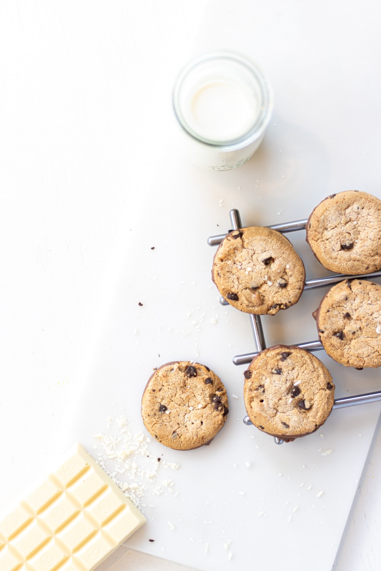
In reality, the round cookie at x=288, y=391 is 6.6 centimeters wide.
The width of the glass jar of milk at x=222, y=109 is 6.7 centimeters.
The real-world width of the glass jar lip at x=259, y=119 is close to 7.1 centimeters.
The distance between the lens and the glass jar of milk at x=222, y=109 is 47.0 centimeters.
